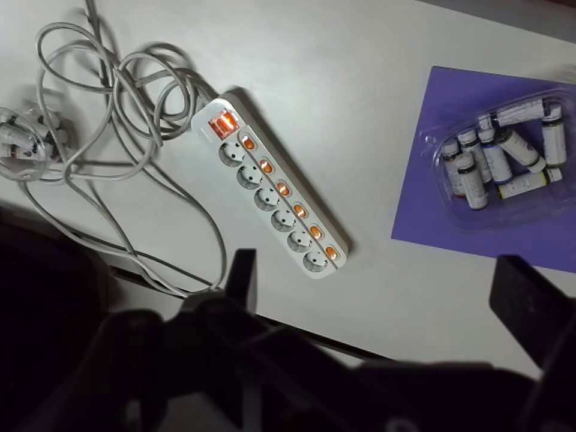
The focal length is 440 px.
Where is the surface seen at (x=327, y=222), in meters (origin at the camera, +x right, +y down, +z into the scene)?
(0.062, 0.010, 0.679)

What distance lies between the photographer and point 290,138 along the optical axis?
0.65 meters

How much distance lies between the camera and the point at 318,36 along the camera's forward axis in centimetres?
57.7

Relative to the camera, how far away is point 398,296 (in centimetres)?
73.2

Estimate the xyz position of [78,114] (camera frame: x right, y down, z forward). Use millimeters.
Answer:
(-333, -162, 706)

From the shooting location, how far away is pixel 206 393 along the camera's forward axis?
0.12 metres

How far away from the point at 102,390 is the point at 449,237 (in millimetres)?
643

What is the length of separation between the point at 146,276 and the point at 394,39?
58.8 cm

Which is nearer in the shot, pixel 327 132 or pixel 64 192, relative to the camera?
pixel 327 132

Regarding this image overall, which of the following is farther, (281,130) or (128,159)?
(128,159)

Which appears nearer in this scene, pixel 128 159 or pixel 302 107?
pixel 302 107

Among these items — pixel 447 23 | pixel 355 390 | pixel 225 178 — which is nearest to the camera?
pixel 355 390

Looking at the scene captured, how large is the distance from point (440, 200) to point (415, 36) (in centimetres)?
23.0

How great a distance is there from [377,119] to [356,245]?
0.674 feet

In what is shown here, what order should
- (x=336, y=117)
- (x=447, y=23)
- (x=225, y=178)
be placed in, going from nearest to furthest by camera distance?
(x=447, y=23)
(x=336, y=117)
(x=225, y=178)

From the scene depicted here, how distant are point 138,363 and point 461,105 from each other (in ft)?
1.89

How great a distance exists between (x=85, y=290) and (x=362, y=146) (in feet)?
1.86

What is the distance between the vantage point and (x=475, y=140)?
1.876 ft

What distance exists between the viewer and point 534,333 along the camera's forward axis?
0.13m

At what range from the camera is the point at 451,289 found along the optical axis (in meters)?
0.70

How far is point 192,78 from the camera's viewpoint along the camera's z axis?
25.19 inches

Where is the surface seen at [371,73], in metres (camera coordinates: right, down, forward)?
(0.110, -0.189, 0.582)

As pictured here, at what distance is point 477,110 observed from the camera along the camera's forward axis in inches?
22.55
